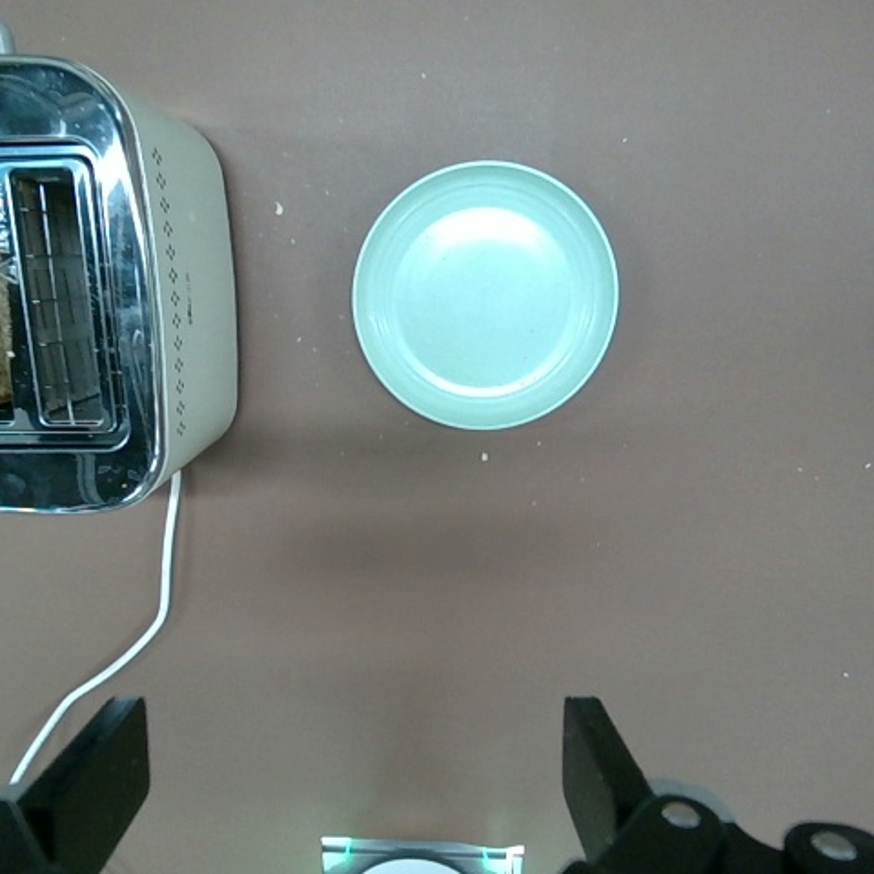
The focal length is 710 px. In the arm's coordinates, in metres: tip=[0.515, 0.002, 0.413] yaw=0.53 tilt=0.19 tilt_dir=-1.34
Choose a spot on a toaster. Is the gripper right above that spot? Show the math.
Toaster: pixel (170, 272)
Going straight down, the gripper lands at: (419, 385)
Offset right in the image ≈ -0.138 m
Offset up in the image ≈ 0.093 m
Image right, in the arm's axes = (cos(yaw), sin(yaw)) = (cos(0.53), sin(0.53)) = (0.863, 0.506)
Image up, in the arm's axes = (-sin(yaw), cos(yaw)) = (-0.506, 0.863)
Move = offset right × image right + offset up × image up = -0.138 × (0.863, 0.506) + 0.093 × (-0.506, 0.863) = (-0.166, 0.010) m
Target = tip + move = (0.515, 0.002) + (-0.166, 0.010) = (0.349, 0.012) m
Length of the move = √((-0.166)² + 0.010²) = 0.166 m
Lined up (within 0.02 m)? 0.166 ≥ 0.02, so no
